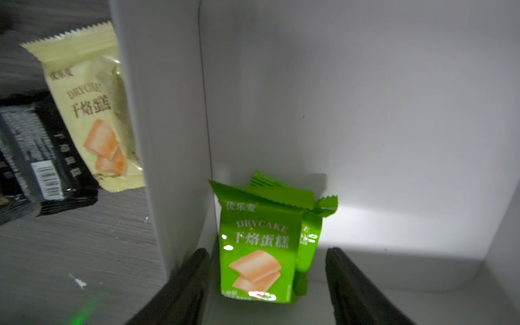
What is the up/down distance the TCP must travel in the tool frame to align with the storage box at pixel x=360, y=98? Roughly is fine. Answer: 7 cm up
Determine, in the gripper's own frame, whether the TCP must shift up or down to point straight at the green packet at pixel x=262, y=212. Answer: up
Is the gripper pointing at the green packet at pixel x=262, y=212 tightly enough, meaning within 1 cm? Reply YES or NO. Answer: NO
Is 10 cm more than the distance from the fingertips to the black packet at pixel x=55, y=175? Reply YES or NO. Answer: NO
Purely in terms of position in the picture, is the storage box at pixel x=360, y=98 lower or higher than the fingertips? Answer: higher
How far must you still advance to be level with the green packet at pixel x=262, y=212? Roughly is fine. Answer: roughly 1 cm
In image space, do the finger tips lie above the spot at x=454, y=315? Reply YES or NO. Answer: YES
